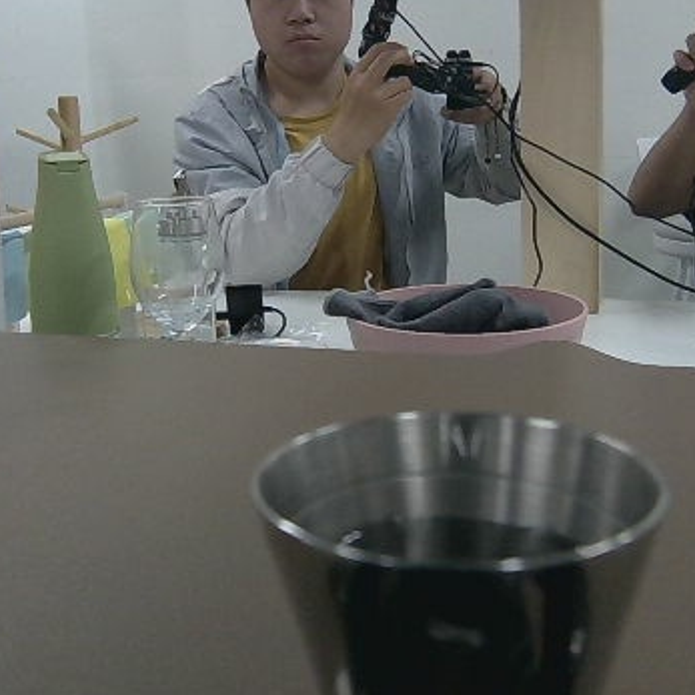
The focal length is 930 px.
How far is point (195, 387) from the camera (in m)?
0.55
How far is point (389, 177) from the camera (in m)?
1.35
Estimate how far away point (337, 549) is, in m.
0.09
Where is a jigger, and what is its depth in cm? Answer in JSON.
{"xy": [459, 573], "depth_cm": 8.6}
